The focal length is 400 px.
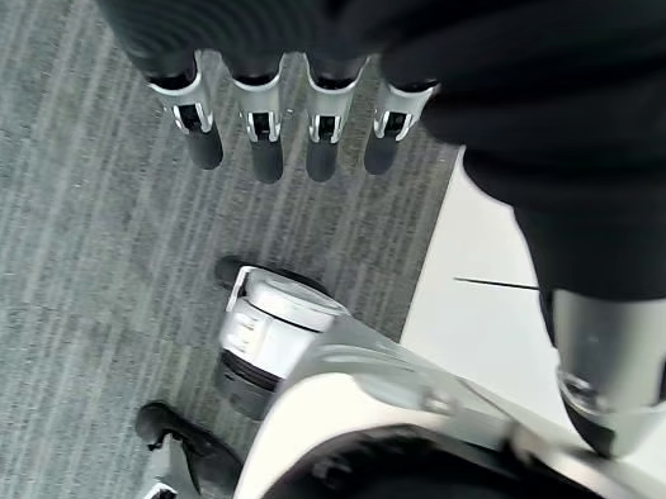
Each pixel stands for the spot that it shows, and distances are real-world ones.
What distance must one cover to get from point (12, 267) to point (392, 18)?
0.676 m

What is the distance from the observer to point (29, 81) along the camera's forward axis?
54.5cm

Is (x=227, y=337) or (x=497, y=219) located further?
(x=497, y=219)

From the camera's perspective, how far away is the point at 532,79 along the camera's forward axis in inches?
2.18

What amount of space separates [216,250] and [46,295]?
0.807 ft

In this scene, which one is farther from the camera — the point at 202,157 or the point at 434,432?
the point at 202,157

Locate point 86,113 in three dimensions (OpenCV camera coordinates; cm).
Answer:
(-34.7, -19.2, 56.0)

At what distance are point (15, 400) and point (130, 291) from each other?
0.728ft

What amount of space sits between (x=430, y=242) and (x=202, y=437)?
469mm

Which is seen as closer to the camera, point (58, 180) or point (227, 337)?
point (227, 337)

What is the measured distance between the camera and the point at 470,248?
0.562m

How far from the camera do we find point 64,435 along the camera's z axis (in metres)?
0.568

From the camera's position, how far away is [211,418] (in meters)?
0.607

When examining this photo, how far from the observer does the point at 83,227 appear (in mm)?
565

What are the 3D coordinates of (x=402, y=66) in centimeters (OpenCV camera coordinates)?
(1.2, -3.0, 6.8)

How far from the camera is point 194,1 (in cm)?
6.7

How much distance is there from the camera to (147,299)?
23.03 inches

